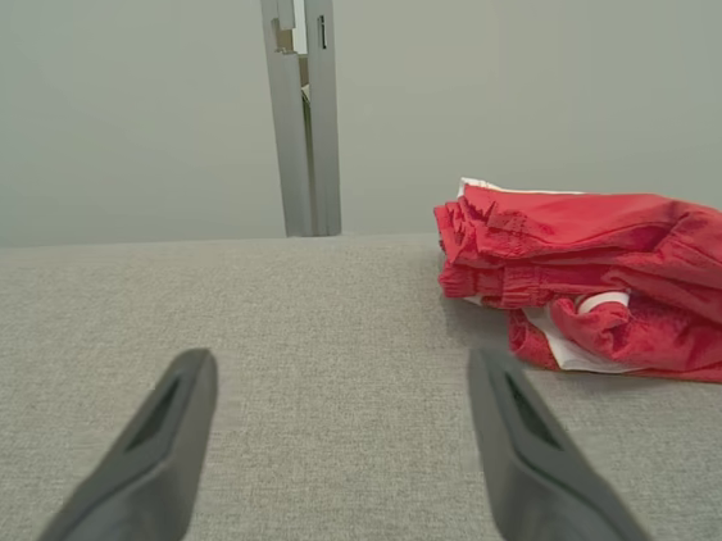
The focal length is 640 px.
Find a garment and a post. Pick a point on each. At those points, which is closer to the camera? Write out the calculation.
Garment: at (691, 280), depth: about 29.5 cm
Post: at (322, 113), depth: about 75.9 cm
Depths: 29.5 < 75.9
Answer: garment
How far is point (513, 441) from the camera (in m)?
0.086
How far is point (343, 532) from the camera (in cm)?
25.5
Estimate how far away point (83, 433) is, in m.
0.310
